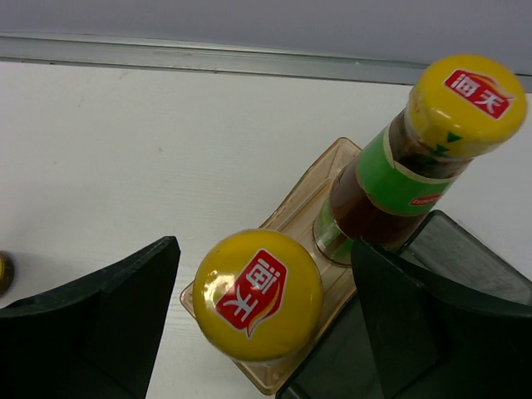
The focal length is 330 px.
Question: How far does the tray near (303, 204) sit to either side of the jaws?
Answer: Should be 3.3 centimeters right.

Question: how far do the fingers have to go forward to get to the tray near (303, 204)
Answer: The tray near (303, 204): 9.1 centimeters.

